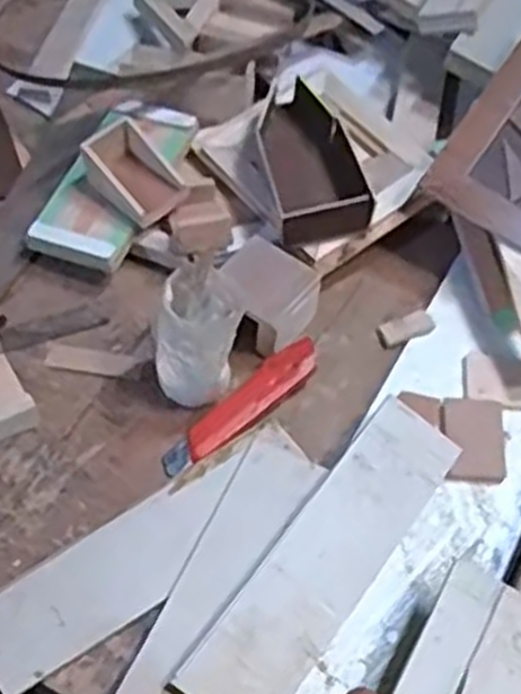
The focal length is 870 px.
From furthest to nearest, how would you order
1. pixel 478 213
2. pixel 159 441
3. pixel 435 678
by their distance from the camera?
pixel 478 213
pixel 159 441
pixel 435 678

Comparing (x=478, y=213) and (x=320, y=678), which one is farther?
(x=478, y=213)

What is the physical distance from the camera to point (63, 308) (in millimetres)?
700

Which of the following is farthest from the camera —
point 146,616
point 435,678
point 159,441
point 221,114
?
point 221,114

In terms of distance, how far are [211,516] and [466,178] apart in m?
0.34

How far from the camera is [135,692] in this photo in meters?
0.52

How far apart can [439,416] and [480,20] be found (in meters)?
0.35

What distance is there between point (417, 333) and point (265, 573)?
0.25 m

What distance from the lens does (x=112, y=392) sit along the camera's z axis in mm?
663

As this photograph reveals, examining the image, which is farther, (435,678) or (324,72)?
(324,72)

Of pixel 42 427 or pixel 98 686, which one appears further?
pixel 42 427

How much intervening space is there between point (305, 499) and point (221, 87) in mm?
390

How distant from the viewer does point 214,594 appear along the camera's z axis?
1.809 feet

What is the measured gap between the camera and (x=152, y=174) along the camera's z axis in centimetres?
75.3

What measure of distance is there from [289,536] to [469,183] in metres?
0.32

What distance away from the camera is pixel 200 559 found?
1.867ft

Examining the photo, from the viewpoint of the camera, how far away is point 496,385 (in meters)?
0.67

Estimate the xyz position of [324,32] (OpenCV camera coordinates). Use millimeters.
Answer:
(61, -299, 886)

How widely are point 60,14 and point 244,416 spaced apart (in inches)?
18.96

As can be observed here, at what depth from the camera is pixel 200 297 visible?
641 millimetres

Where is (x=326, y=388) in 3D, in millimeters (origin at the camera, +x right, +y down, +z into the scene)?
(51, 33, 676)

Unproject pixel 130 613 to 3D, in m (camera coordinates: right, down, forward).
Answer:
(-0.085, 0.172, 0.549)

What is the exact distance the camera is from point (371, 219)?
71.5 cm
